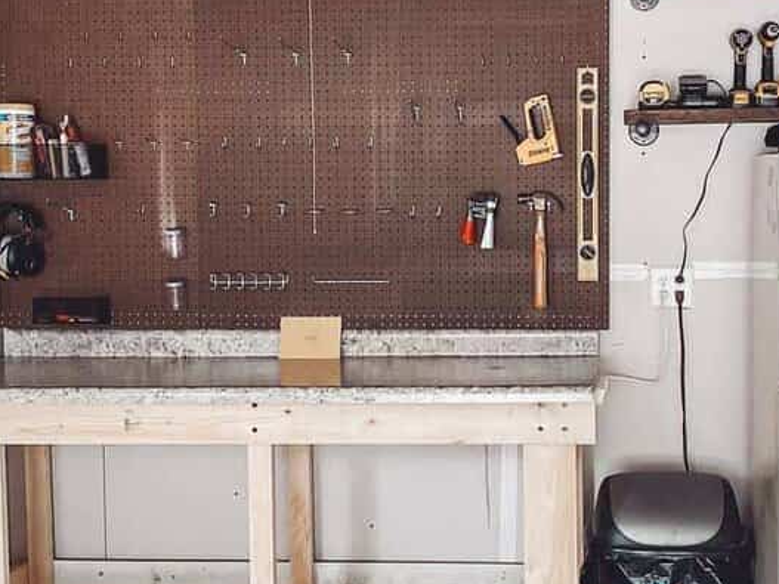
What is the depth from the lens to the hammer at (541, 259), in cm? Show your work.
Edges: (531, 191), (547, 311)
Real size across the line of sight: about 34.4 cm
Size in the image = sqrt((547 - 531)^2 + (311 - 191)^2) = 121 px
Focal length: about 1180 px
Distance = focal length * real size / size in the image = 1180 * 34.4 / 121 = 335.5 cm
